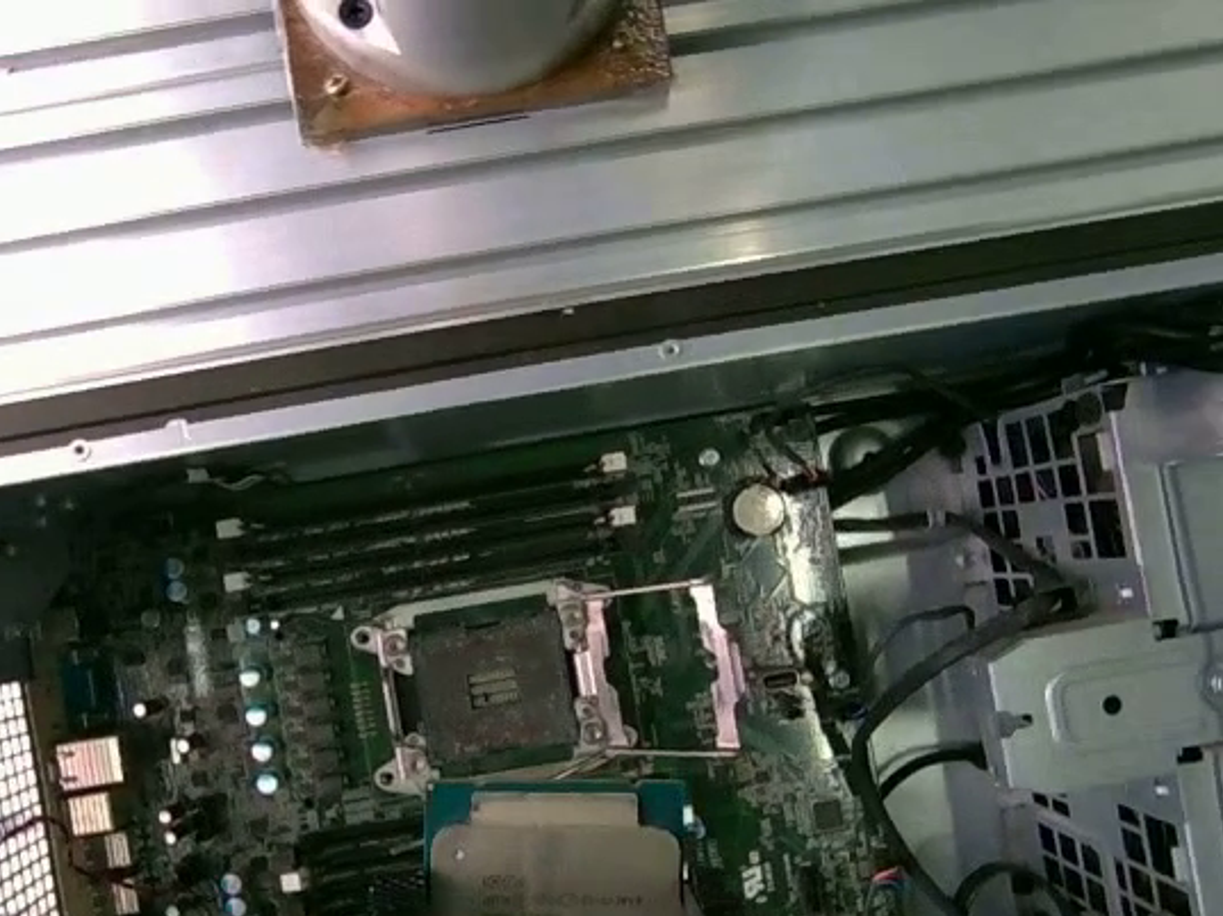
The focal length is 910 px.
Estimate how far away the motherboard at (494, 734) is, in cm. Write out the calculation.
Real size ~ 30.0 cm
Endpoints: (60, 777), (853, 700)
Size in pixels = sqrt((853 - 60)**2 + (777 - 700)**2) = 797 px
Distance from the camera = focal length * real size / size in pixels = 910 * 30.0 / 797 = 34.3 cm
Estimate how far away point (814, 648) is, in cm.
35.6
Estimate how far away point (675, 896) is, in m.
0.152
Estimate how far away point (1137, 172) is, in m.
0.378
